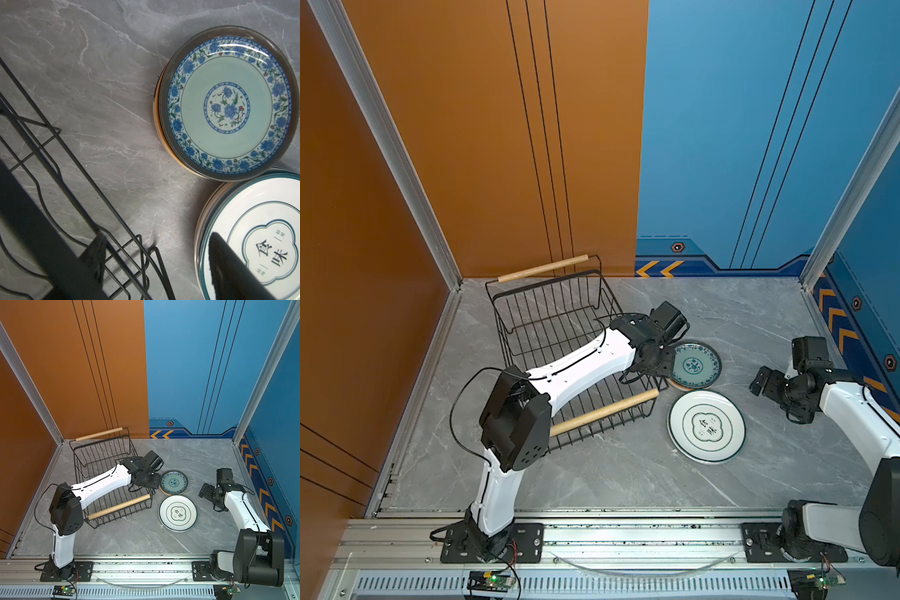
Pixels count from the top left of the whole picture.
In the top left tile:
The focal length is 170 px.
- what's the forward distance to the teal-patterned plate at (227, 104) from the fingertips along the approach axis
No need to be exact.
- The teal-patterned plate at (227, 104): 13 cm.
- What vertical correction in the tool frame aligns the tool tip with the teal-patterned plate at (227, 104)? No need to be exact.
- 4 cm up relative to the gripper axis.
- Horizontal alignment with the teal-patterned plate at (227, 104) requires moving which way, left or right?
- From what I can see, right.
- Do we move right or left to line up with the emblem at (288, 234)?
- That's right.
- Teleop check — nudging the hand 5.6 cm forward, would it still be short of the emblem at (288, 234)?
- yes
